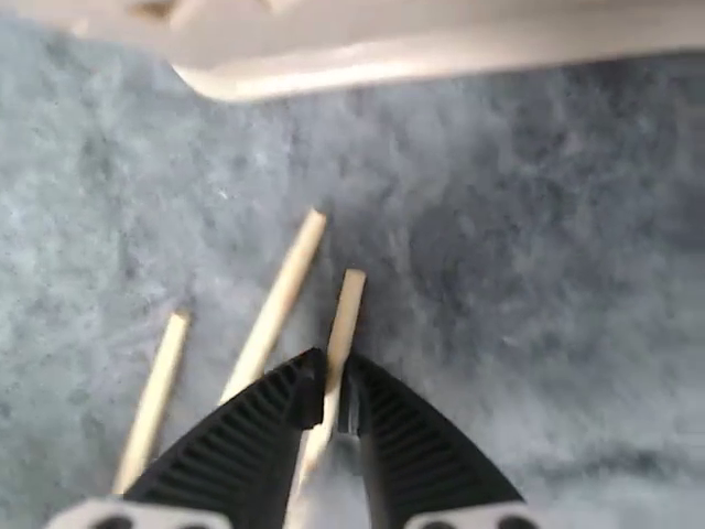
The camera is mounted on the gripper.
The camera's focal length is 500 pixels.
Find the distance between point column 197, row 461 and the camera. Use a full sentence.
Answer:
In this image, the depth of point column 197, row 461 is roughly 87 mm.
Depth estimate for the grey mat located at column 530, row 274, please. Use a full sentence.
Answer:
The camera is separated from the grey mat located at column 530, row 274 by 110 mm.
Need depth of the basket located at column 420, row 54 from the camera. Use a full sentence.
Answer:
The basket located at column 420, row 54 appears at a camera distance of 103 mm.
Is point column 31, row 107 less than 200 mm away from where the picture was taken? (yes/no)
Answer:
Yes
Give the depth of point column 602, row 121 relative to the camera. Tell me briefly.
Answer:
The camera depth at point column 602, row 121 is 99 mm.
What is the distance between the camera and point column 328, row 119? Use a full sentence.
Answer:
The camera is separated from point column 328, row 119 by 111 mm.
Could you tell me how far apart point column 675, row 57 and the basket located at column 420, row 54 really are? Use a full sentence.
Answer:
The straight-line distance between point column 675, row 57 and the basket located at column 420, row 54 is 48 mm.
